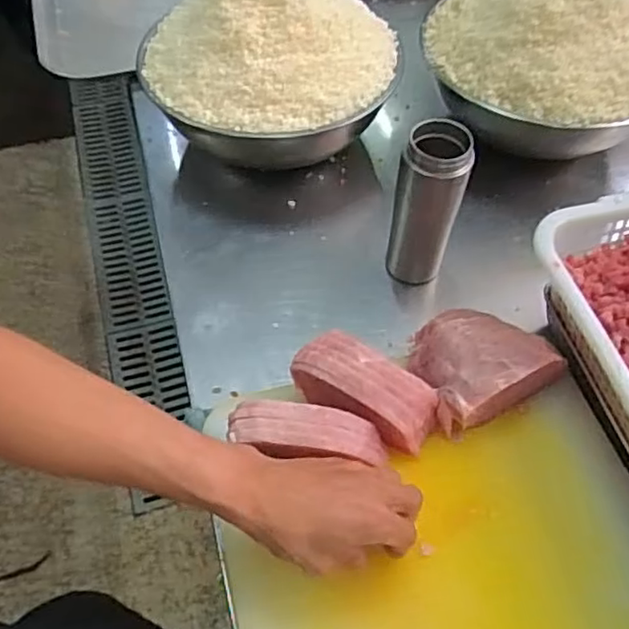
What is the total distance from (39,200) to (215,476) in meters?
1.88

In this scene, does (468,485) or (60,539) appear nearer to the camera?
(468,485)

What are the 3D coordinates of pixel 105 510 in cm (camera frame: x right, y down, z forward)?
(-47.7, 44.8, 146.8)

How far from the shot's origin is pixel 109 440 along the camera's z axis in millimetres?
397

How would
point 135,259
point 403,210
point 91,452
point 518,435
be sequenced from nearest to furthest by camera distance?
point 91,452 < point 518,435 < point 403,210 < point 135,259

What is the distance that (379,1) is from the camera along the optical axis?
3.494ft

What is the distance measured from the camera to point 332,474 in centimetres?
45.6

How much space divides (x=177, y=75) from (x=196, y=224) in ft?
0.55

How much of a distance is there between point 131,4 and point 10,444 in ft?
3.07

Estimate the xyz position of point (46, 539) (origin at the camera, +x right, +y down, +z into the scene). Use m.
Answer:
(-0.584, 0.491, 1.401)

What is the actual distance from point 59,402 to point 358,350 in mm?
250

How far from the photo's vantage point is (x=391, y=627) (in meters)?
0.50

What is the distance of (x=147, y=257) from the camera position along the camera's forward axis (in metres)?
1.88

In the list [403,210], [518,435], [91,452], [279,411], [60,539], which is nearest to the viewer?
[91,452]

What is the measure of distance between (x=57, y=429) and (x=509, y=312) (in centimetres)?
48.4

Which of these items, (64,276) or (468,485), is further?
(64,276)

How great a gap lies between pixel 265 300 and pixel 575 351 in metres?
0.32

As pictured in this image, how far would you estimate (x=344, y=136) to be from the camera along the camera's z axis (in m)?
0.76

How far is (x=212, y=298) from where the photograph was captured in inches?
27.62

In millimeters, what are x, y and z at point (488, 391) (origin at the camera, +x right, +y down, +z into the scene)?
(146, 64, 539)

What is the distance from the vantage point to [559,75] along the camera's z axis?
0.69 m

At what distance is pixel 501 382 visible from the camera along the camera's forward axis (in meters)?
0.54

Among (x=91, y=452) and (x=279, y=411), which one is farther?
(x=279, y=411)
